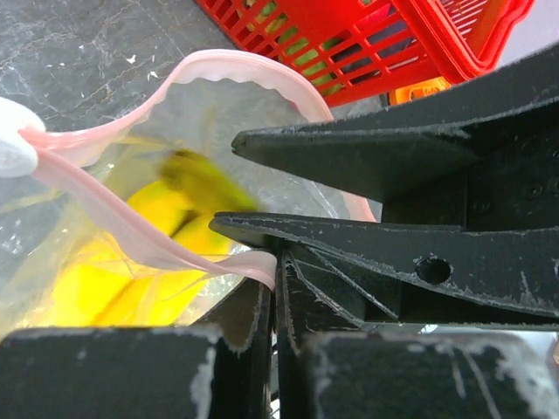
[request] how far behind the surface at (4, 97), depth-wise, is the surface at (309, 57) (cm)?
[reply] 5.9 cm
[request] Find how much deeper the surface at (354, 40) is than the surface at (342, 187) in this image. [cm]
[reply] 16.1 cm
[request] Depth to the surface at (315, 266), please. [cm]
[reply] 14.5 cm
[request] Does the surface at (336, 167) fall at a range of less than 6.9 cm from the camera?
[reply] no
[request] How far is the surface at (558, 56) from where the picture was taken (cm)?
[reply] 10.6 cm
